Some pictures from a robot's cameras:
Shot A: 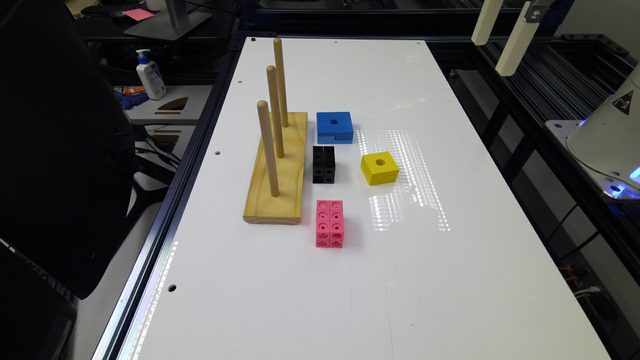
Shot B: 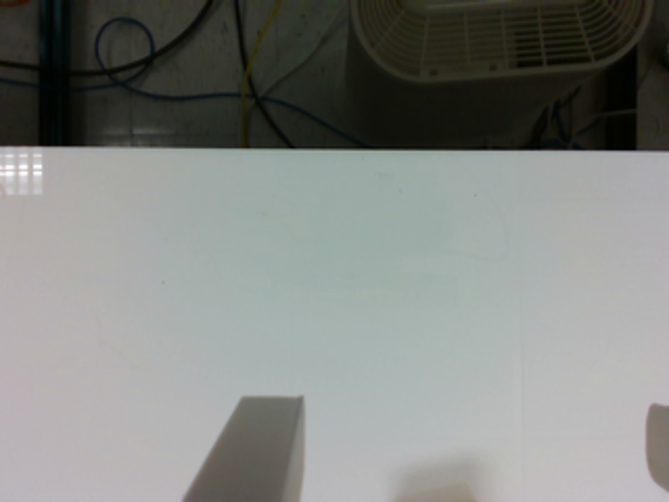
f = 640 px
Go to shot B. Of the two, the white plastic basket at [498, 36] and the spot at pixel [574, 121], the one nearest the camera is the white plastic basket at [498, 36].
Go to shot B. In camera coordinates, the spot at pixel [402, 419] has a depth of 14.1 in.
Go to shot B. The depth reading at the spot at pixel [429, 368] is 14.1 in.
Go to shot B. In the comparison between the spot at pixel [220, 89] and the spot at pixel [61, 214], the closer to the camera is the spot at pixel [61, 214].
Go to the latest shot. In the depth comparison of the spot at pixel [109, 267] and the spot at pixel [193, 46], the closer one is the spot at pixel [109, 267].
